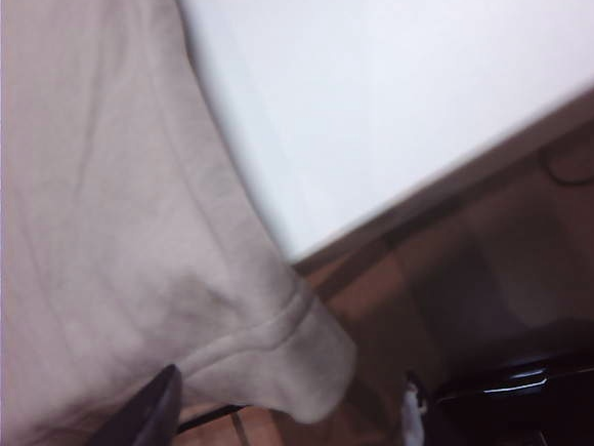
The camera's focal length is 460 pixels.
Input: What advance is still needed to bring the fingertips level with the cloth seen at (141, 264)?
Output: 2.0 in
Input: In the photo, does the cloth seen at (141, 264) appear to the left of the hand? (yes/no)
Output: yes
